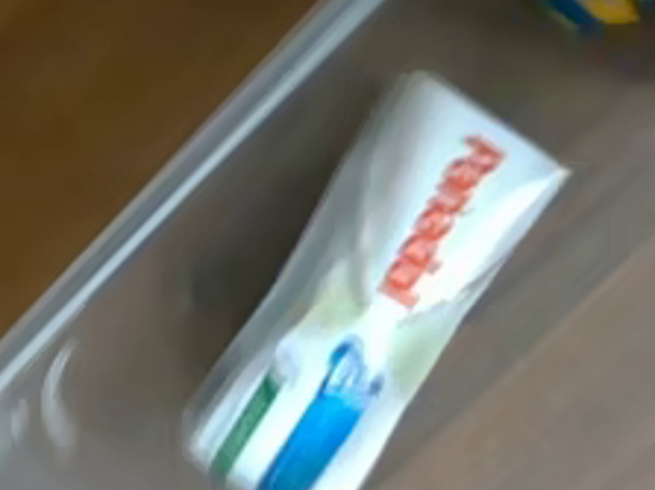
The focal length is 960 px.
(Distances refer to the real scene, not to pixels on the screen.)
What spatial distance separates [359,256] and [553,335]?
0.084 metres

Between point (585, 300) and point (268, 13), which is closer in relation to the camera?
point (268, 13)

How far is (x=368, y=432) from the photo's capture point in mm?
260

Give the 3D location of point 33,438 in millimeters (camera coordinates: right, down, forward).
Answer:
(-94, 62, 295)

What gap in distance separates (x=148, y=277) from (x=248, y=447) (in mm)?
65

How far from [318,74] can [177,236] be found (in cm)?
6.4

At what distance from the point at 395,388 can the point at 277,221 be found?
6.5 centimetres

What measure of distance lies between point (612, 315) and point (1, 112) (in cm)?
19.7

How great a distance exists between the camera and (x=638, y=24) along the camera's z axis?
0.290 meters

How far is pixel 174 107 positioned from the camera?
0.927 ft

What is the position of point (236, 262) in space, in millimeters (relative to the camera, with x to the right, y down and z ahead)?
(-28, 6, 291)

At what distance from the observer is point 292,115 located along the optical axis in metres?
0.286

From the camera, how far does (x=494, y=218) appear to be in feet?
0.840

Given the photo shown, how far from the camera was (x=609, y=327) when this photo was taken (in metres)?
0.305

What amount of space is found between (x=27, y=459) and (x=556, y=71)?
202mm

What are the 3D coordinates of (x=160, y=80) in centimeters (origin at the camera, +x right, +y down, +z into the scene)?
(-4.9, -4.8, 28.1)

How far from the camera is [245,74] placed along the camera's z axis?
0.283 metres

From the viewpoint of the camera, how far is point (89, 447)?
0.297 metres

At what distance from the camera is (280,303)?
0.892ft
